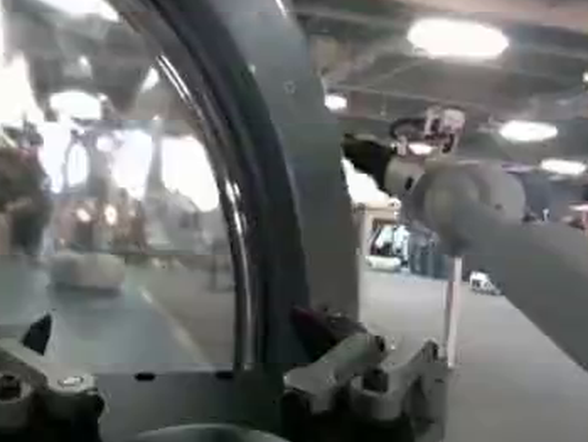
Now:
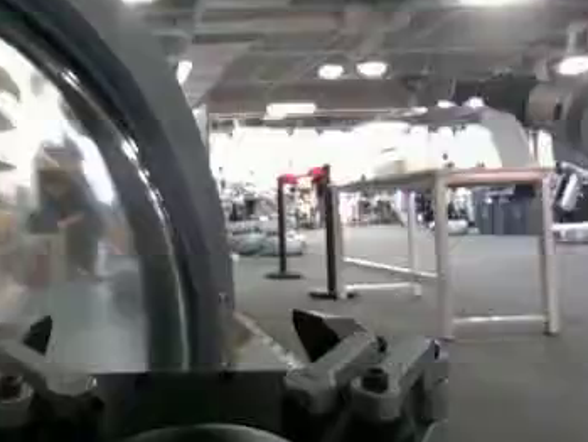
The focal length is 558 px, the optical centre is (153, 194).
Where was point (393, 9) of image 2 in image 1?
[359, 49]
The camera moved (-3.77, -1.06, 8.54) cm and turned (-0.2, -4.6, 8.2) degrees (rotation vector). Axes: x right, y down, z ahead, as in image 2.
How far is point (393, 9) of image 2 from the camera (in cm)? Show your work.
Match in image 1: (359, 49)
Lens distortion: small
Without the rotation = (359, 49) rotated by (0.2, 4.6, -8.2) degrees = (388, 10)
Disparity in x = 388 − 393 = -5 px, too small to triangulate
Depth by eye ≈ 771.1 cm
